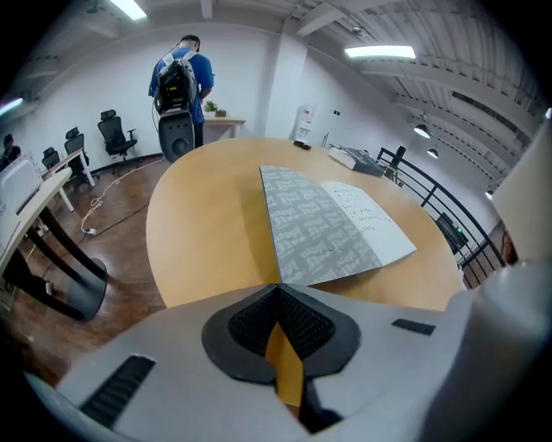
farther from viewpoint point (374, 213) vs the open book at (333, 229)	point (374, 213)
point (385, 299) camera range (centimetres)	12.1
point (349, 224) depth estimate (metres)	0.189
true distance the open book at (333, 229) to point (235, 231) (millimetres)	122
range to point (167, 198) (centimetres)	17.7
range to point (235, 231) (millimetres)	159
